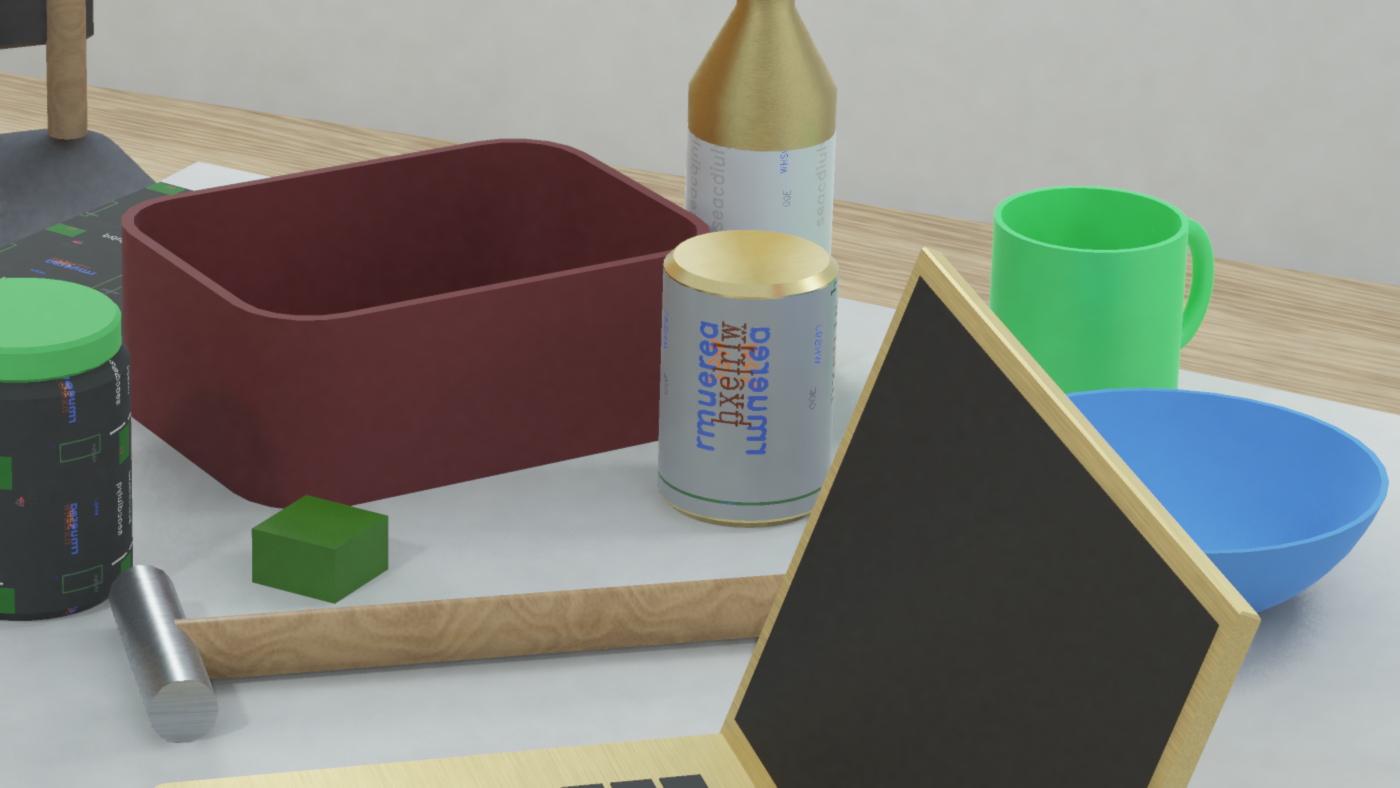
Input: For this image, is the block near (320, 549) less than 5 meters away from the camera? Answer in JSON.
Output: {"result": true}
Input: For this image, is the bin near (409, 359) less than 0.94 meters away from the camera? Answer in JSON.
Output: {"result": false}
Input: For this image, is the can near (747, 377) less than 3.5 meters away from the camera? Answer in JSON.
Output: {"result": true}
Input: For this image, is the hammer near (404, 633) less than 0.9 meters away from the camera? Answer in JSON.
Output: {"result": false}
